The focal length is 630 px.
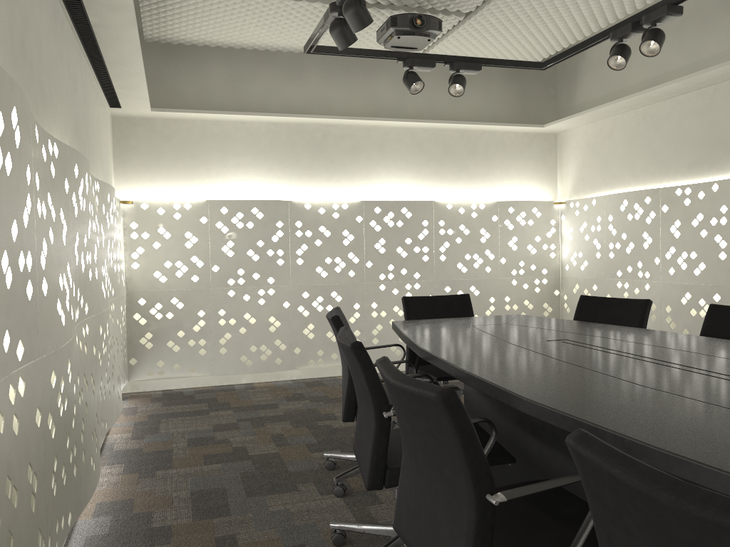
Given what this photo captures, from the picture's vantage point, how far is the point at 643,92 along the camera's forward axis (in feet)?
13.8

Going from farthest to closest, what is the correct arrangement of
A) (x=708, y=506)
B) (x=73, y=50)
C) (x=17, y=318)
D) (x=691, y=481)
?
(x=73, y=50), (x=17, y=318), (x=691, y=481), (x=708, y=506)

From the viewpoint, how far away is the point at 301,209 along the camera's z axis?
486cm

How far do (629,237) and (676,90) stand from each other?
1.09 m

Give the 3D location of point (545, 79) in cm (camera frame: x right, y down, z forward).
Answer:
(159, -172, 559)

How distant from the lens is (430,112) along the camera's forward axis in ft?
17.3

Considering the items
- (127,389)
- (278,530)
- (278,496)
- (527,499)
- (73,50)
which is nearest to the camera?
(527,499)

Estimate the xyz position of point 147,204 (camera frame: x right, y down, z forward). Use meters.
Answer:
(-1.61, -0.51, 4.66)

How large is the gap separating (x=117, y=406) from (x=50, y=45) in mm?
2039

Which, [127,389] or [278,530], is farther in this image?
[127,389]

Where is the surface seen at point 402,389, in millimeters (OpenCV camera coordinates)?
(79, 244, 1333)

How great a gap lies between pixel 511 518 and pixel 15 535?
3.60ft

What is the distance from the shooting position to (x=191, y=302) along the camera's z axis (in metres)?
4.63

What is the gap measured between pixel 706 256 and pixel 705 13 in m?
1.56

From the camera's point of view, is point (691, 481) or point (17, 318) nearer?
point (691, 481)

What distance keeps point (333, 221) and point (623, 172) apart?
225 centimetres

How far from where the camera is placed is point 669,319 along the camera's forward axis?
4423 millimetres

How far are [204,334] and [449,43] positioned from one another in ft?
9.10

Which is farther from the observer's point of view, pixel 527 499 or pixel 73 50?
pixel 73 50

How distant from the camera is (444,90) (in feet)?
17.4

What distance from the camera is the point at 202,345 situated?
467 cm

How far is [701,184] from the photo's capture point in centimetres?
405

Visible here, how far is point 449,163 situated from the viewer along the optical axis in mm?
5350
